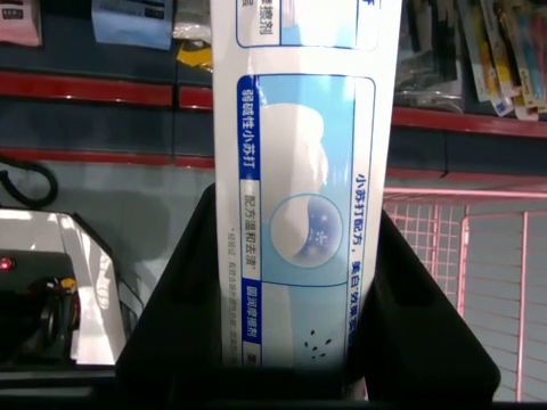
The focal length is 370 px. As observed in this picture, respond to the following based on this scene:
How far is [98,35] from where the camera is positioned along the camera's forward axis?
1.895 ft

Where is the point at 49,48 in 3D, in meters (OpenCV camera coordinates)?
(-0.354, -0.247, 0.570)

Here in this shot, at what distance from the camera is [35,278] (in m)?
0.802

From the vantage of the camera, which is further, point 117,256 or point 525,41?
point 117,256

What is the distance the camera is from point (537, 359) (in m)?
1.413

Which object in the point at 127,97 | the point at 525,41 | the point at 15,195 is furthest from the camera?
the point at 15,195

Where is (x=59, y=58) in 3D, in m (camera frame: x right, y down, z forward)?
(-0.340, -0.232, 0.575)

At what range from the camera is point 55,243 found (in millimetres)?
811

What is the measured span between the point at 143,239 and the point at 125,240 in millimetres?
49

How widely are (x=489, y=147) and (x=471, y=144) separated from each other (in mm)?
68

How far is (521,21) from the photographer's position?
31.07 inches

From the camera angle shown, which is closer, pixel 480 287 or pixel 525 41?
pixel 525 41

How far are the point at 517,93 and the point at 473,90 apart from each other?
10.1 cm

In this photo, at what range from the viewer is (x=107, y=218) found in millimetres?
1066

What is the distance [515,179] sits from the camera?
133.1 centimetres

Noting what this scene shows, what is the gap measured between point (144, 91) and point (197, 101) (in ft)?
0.299

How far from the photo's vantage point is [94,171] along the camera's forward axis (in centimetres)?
104.5

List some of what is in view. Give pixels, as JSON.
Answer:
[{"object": "long white-and-blue box", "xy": [307, 171]}, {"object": "pink wire cart", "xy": [529, 262]}]
